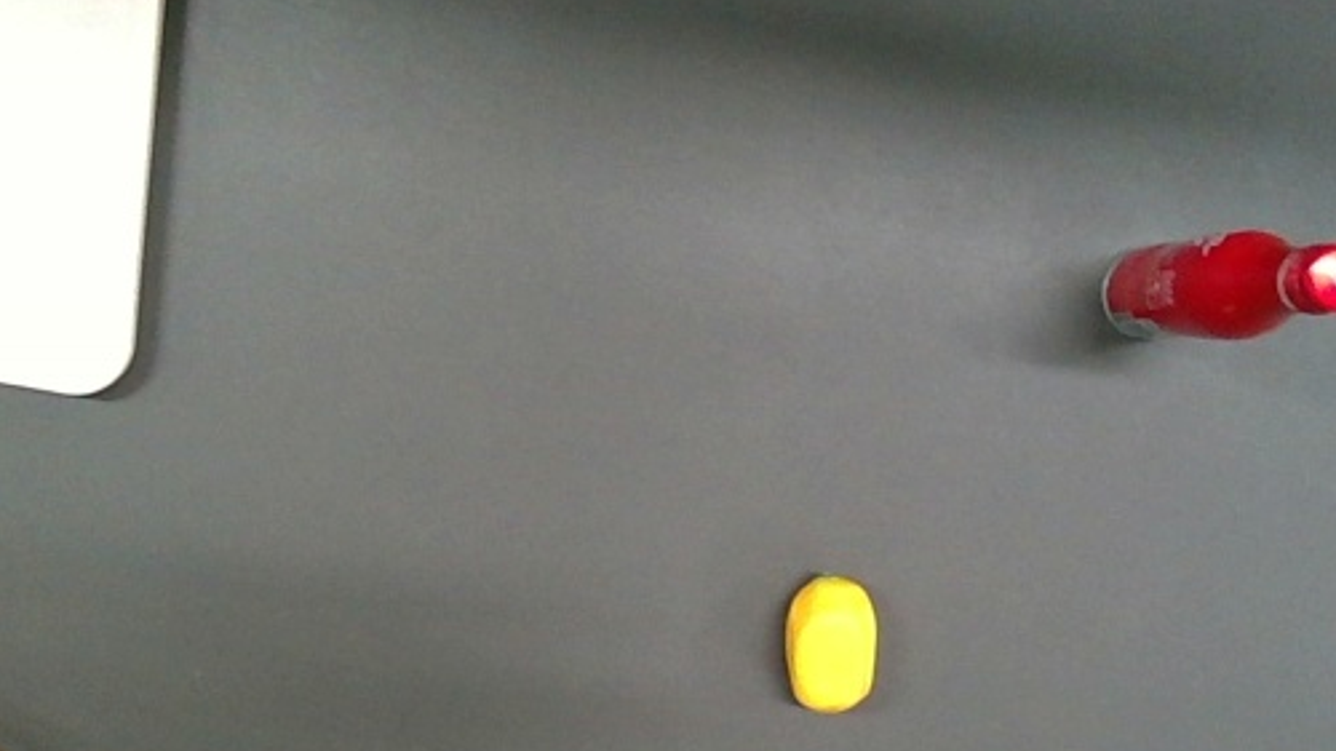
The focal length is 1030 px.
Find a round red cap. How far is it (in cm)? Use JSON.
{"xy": [1323, 276], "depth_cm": 40.7}
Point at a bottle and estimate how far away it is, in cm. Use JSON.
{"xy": [1222, 287], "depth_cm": 46.4}
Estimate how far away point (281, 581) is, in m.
0.614
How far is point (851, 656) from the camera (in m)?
0.580
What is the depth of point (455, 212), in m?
0.578
